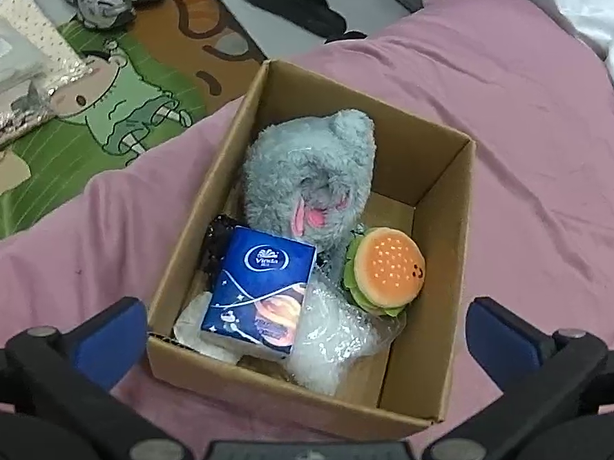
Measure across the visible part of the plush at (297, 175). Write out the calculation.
True span ≈ 7.8 cm
Edges: (247, 157), (366, 201)
Apparent span = sqrt((366 - 247)^2 + (201 - 157)^2) = 127 px
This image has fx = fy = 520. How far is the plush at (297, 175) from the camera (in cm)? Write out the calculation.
Distance from the camera = focal length * true span / apparent span = 520 * 7.8 / 127 = 31.9 cm
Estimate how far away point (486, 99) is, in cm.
50.8
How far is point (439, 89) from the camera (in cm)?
49.7
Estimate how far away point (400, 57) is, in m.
0.50
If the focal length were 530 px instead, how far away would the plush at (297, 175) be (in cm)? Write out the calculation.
Distance from the camera = focal length * true span / apparent span = 530 * 7.8 / 127 = 32.6 cm
